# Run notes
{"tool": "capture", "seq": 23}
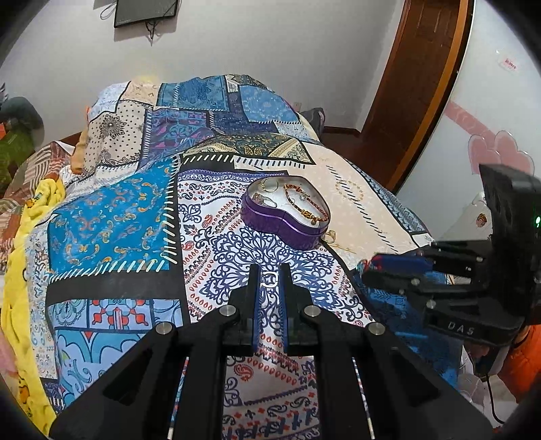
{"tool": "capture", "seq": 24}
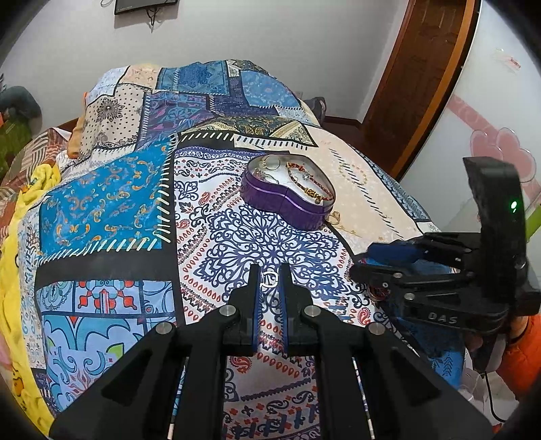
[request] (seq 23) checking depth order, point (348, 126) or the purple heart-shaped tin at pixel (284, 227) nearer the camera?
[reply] The purple heart-shaped tin at pixel (284, 227)
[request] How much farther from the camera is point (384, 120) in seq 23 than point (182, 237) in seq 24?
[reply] 149.8 centimeters
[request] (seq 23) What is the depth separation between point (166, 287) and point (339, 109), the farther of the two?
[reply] About 165.8 centimeters
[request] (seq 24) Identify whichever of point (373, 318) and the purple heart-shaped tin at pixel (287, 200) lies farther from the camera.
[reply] The purple heart-shaped tin at pixel (287, 200)
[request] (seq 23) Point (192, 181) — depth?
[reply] About 25.4 centimeters
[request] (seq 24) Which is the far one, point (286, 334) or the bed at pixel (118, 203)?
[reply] The bed at pixel (118, 203)
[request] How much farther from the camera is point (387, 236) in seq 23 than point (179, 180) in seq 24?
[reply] 5.7 centimeters
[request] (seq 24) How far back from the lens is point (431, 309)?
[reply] About 8.6 centimeters
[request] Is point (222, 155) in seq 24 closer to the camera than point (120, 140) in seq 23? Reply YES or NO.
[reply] YES
